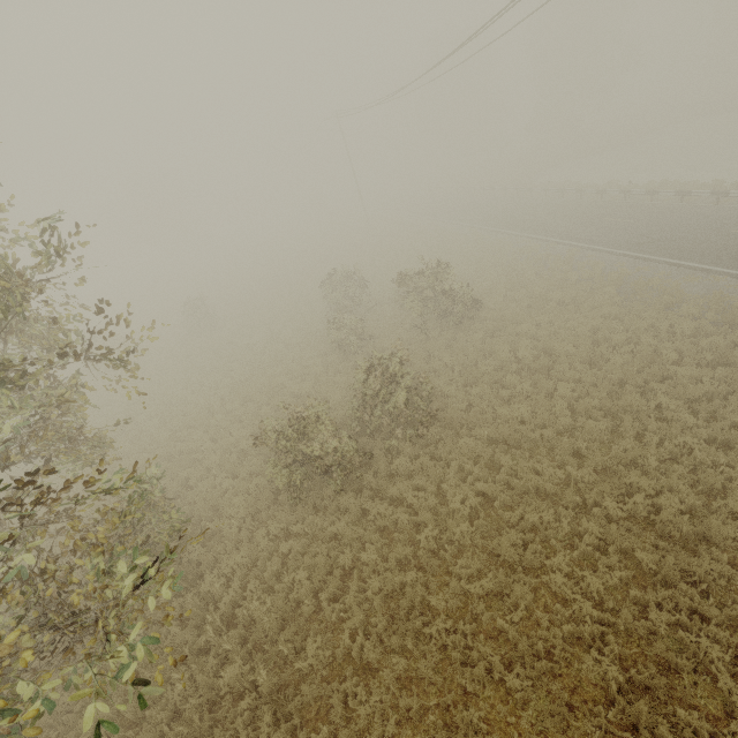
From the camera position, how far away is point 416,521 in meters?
10.0

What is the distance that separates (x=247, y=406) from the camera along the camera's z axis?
1747 cm

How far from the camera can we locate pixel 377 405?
12164 millimetres

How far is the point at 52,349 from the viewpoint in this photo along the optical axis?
8273 mm

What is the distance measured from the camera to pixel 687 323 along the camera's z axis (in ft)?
42.3

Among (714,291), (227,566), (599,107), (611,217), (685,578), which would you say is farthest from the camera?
(599,107)

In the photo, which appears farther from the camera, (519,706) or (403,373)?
(403,373)

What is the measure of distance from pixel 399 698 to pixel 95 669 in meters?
5.14

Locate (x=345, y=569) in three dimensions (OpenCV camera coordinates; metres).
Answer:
(-0.61, 5.18, 9.55)

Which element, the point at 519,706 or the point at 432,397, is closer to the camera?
the point at 519,706

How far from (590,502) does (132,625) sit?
30.6 feet

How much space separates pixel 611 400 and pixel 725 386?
9.43 feet

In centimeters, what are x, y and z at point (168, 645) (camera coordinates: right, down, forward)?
(-485, 670, 895)

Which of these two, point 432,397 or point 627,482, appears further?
point 432,397

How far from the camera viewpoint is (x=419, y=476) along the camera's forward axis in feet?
35.6

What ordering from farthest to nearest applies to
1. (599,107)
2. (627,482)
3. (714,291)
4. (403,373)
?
1. (599,107)
2. (714,291)
3. (403,373)
4. (627,482)

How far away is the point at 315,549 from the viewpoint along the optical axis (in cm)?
988

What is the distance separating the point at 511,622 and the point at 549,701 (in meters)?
1.30
